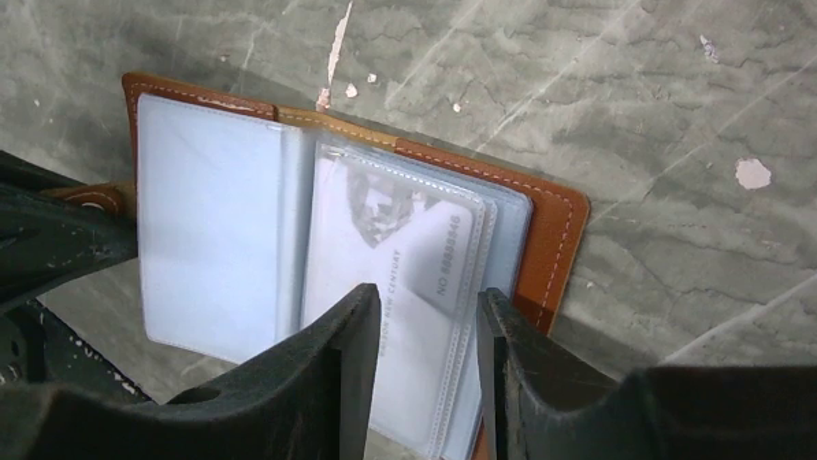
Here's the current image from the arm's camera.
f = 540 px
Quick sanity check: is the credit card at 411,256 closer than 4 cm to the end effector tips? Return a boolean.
true
